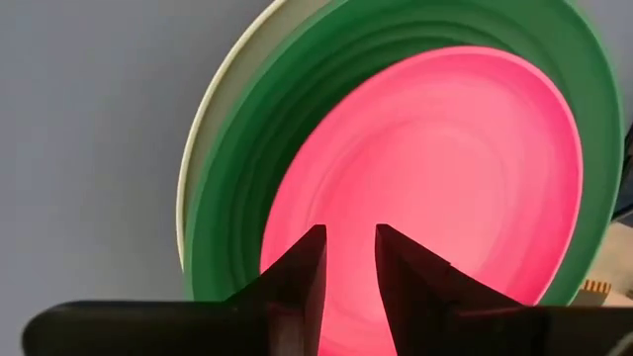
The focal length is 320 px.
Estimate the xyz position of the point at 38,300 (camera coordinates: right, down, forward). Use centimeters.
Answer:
(-12.6, 5.3, 14.1)

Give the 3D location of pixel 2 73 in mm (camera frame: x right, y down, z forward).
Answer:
(-117, -40, 117)

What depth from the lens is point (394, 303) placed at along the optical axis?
0.277 feet

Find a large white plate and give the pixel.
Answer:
[203,138]

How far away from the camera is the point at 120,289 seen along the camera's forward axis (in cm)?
15.2

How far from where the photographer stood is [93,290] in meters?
0.148

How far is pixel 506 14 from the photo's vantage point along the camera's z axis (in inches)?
5.93

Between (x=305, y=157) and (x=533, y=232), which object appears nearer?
(x=305, y=157)

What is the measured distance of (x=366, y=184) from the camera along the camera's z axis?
157 mm

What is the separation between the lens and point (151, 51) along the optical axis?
0.131m

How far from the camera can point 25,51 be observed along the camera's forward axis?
0.118 meters

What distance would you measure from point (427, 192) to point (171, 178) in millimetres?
129

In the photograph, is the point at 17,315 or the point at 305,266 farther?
the point at 17,315

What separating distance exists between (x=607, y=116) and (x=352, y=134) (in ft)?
0.540

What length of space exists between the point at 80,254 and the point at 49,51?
0.085 m

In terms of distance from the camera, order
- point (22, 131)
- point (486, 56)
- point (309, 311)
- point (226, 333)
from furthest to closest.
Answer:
point (486, 56) > point (22, 131) > point (309, 311) > point (226, 333)

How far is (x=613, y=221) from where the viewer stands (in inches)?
10.80
